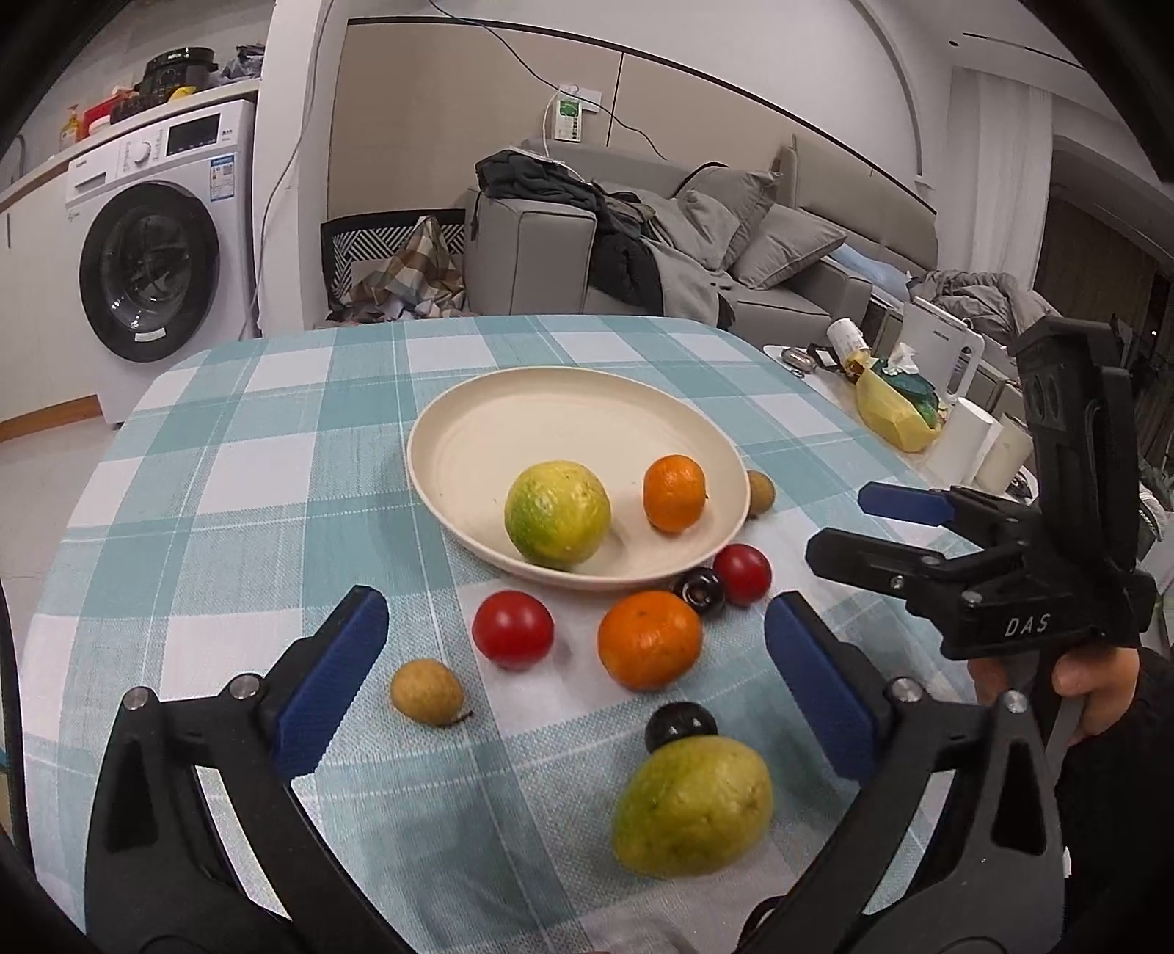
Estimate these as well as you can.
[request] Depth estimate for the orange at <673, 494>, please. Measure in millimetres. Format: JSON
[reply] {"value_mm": 220}
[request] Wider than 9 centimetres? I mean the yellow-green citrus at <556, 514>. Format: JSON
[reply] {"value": false}
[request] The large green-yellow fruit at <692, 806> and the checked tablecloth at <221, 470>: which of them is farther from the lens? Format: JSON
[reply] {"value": "checked tablecloth"}
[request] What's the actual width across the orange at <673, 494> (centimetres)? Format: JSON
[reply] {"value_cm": 3.3}
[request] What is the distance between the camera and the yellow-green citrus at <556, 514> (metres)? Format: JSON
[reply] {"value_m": 0.183}
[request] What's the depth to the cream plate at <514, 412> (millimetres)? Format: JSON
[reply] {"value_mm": 311}
